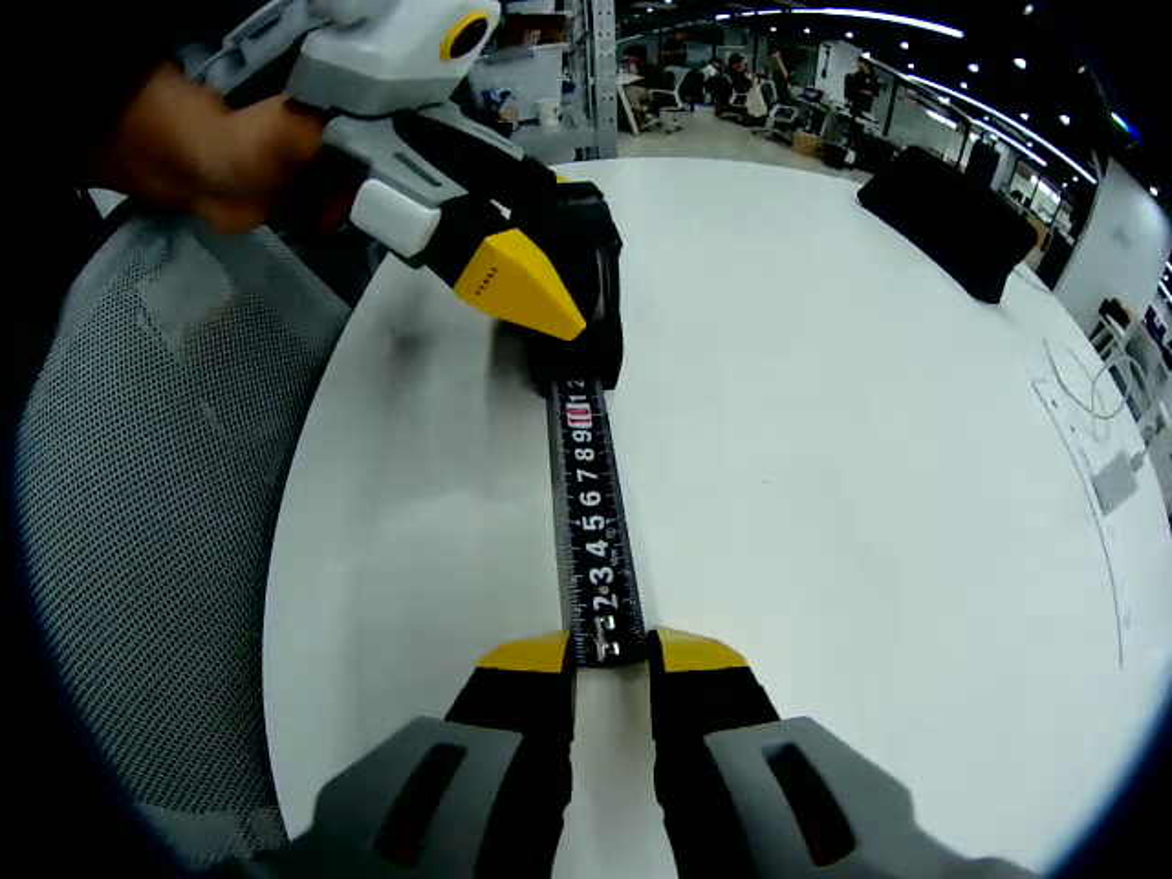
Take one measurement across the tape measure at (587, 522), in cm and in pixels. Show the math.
Actual size ≈ 2.4 cm
Edge pixels: (557, 528), (623, 516)
Size in pixels = √((623 − 557)² + (528 − 516)²) = 67 px
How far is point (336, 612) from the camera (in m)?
0.128
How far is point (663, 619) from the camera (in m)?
0.127
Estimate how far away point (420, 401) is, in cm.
18.8
